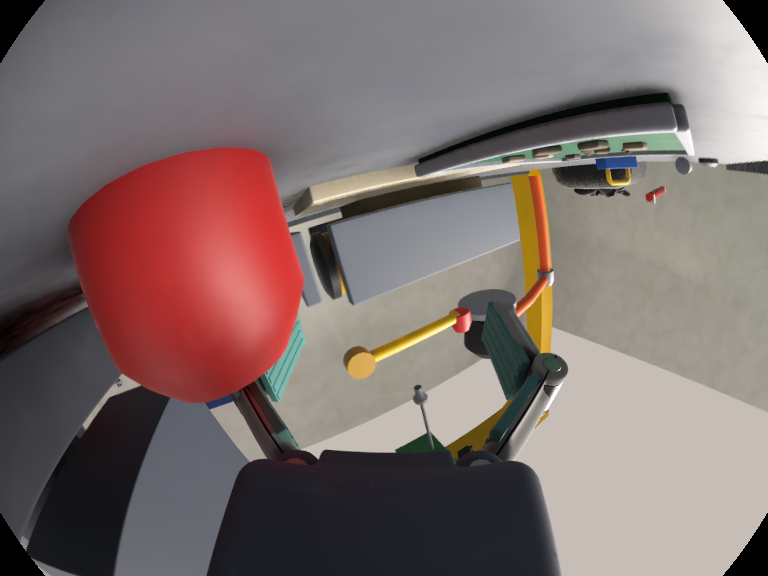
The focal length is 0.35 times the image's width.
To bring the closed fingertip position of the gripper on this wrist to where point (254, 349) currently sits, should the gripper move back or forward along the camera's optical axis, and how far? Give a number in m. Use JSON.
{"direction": "back", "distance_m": 0.071}

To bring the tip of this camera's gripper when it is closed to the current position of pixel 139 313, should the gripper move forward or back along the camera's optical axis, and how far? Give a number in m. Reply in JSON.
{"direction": "back", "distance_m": 0.093}

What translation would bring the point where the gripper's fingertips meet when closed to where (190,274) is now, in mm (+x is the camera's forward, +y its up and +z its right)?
(-87, 21, -47)

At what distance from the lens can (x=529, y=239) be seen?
2311 mm

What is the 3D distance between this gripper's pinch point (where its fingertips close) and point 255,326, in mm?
83

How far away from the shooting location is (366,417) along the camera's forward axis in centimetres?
426.1

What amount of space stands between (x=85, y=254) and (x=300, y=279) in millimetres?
67

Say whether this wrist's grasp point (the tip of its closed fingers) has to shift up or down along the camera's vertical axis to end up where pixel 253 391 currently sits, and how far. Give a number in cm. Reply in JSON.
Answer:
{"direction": "down", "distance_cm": 1.9}

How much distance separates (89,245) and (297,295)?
0.063 m

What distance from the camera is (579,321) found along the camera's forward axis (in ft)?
14.845

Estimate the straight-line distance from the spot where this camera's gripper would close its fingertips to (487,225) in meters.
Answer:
0.192

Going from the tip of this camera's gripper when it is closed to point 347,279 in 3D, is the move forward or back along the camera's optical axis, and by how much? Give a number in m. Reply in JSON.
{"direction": "forward", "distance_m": 0.085}

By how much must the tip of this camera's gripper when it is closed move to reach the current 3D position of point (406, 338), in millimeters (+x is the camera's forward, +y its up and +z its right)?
(198, -46, 24)

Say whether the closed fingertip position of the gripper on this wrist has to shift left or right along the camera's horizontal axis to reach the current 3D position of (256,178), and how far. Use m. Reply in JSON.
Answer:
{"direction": "left", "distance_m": 0.039}

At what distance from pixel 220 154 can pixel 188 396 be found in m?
0.066

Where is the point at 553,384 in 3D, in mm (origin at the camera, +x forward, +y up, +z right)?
(79, -35, 61)

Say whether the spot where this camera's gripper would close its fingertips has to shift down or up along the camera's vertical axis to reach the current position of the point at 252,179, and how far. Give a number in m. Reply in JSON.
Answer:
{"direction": "up", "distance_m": 0.047}

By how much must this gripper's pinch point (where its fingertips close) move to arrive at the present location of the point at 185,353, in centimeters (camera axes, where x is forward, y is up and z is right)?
(-8.6, 0.3, -5.0)

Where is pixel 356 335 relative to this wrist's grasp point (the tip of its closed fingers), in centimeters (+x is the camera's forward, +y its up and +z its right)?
(374.8, -68.0, -40.8)

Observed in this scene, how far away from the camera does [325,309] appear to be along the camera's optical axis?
3620mm
